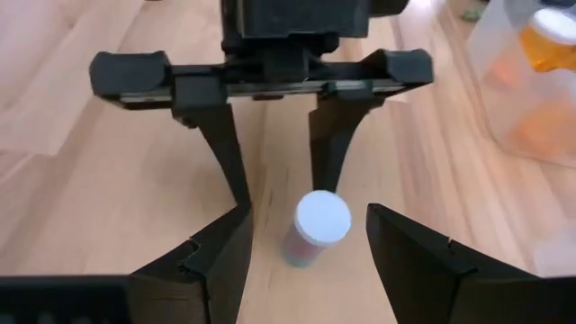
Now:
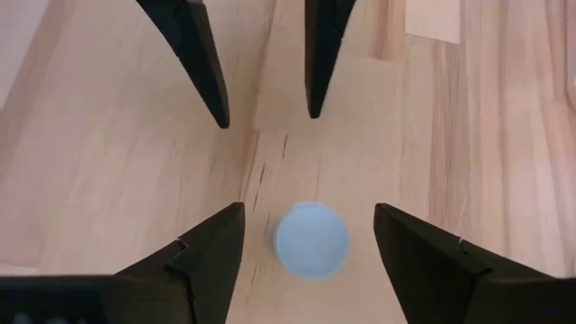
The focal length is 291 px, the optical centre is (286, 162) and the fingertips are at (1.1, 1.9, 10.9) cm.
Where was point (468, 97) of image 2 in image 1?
[421, 138]
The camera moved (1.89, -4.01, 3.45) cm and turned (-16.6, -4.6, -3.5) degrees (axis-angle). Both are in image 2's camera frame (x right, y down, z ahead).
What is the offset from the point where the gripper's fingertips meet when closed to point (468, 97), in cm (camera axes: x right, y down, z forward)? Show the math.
Match in image 1: (421, 138)
Lens distortion: small
With the camera's turn undone = (421, 138) rotated by (16.6, 4.6, 3.5) degrees = (465, 56)
Parallax in y = 56 - 97 = -41 px
Pixels from centre = 56 - 162 = -106 px
Depth = (focal length · move down - pixels from centre · move ahead) / parallax = (291 · (-4.01) - (-106) · 3.45) / (-41) = (-1166.91 - (-365.7)) / (-41) = -801.21 / (-41) = 19.5 cm
Right of the camera = (x - centre x) · depth / focal length = (468 - 286) · 19.5 / 291 = 12.2 cm
Down from the camera = (y - centre y) · depth / focal length = (97 - 162) · 19.5 / 291 = -4.4 cm
Offset = (right, down, depth) - fingertips = (12.2, -4.4, 19.5) - (1.1, 1.9, 10.9) = (11.1, -6.3, 8.6) cm
If I closed now, would that point be between the fingertips? no
